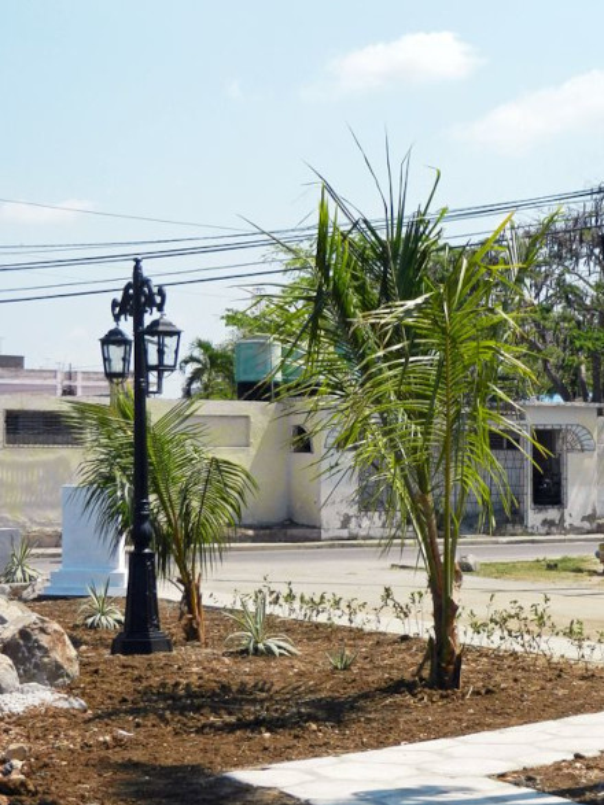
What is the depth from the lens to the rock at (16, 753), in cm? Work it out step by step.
Edge pixels: (0, 756), (27, 757)
Actual size parallel to the image plane ≈ 15.7 cm
Size in pixels = √((27 − 0)² + (757 − 756)²) = 27 px
Focal length ≈ 1380 px
Depth = focal length × actual size / size in pixels = 1380 × 15.7 / 27 = 802.4 cm
